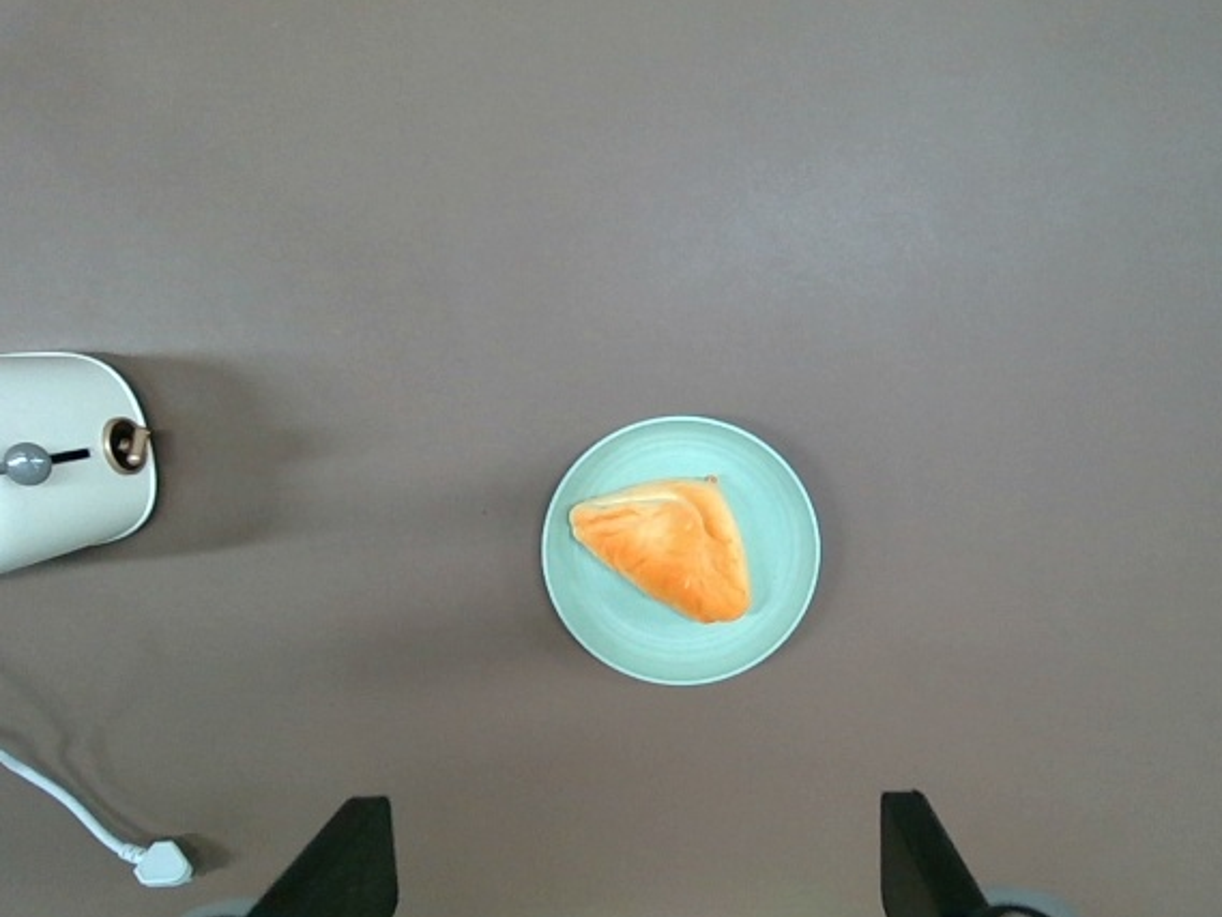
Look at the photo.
between the plate at pixel (628, 630) and the triangular orange pastry at pixel (660, 533), the smaller one irl is the triangular orange pastry.
The translation of the triangular orange pastry at pixel (660, 533) that puts it where the plate at pixel (628, 630) is, in camera coordinates, is 2.6 centimeters left, 7.4 centimeters down and 4.7 centimeters forward.
